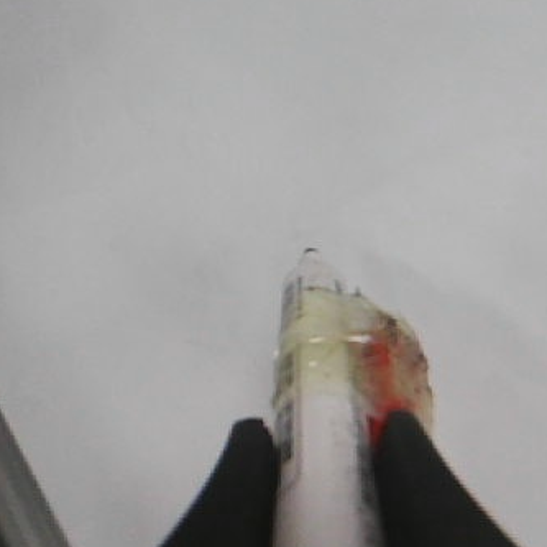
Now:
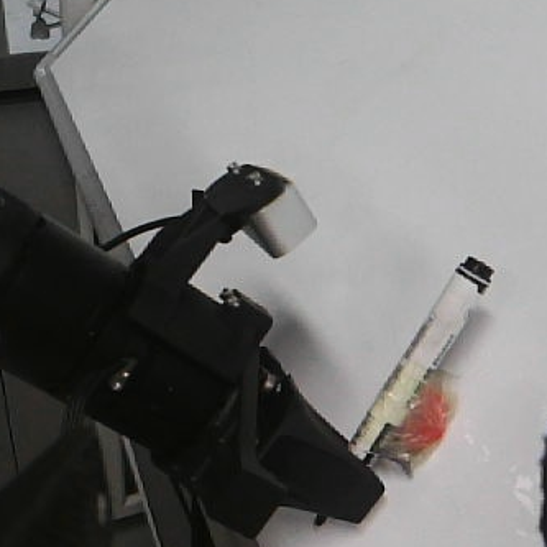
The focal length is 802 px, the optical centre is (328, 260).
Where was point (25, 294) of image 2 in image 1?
moved
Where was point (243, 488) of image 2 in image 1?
moved
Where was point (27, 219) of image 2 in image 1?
moved
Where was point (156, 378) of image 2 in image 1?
out of view
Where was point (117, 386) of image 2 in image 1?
moved
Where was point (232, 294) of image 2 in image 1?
moved
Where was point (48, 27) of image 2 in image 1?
out of view
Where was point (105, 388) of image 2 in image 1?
moved
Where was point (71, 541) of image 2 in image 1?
on the gripper
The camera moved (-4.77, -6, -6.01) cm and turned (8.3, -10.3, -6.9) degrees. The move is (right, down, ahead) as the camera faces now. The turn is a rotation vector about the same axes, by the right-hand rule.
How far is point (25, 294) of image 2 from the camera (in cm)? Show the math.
Match in image 1: it moved, so can't triangulate
Estimated depth: about 27.5 cm
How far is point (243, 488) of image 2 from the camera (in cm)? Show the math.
Match in image 1: it moved, so can't triangulate
Estimated depth: about 28.9 cm
